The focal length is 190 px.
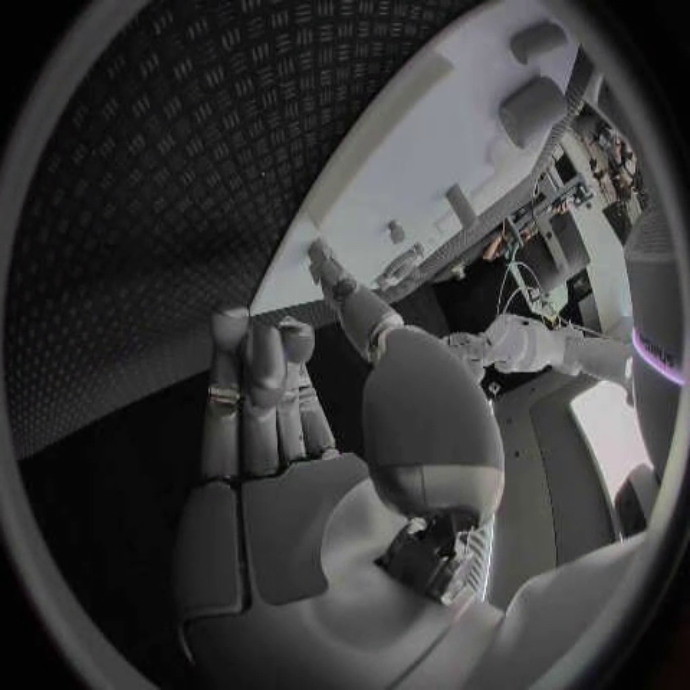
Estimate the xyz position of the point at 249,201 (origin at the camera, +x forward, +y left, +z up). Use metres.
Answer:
(0.090, 0.050, 0.064)

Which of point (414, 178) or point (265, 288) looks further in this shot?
point (265, 288)

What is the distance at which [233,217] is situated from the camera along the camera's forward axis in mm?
92

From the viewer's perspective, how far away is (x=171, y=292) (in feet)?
0.327

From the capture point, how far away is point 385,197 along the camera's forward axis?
0.388 feet

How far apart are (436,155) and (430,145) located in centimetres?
1.4

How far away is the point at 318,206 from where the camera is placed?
107 millimetres

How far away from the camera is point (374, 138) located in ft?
0.251

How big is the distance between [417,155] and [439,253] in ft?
1.415

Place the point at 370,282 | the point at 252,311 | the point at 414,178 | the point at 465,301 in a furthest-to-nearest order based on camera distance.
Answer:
the point at 465,301 > the point at 370,282 > the point at 252,311 > the point at 414,178

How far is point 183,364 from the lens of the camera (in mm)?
183

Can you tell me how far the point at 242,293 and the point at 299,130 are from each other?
119mm

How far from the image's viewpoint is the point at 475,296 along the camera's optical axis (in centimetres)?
217.0

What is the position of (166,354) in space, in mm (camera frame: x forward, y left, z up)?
(144, 171, -8)

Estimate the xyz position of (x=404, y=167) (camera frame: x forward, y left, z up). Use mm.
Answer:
(97, -40, 88)

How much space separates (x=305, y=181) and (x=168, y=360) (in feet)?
0.631

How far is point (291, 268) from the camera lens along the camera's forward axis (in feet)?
0.527

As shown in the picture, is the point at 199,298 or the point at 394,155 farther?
the point at 199,298

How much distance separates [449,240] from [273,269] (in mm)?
416

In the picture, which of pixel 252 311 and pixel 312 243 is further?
pixel 252 311

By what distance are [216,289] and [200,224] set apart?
0.057 m

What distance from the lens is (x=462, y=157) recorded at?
0.109 metres

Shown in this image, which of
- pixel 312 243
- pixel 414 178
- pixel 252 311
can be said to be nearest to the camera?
pixel 414 178
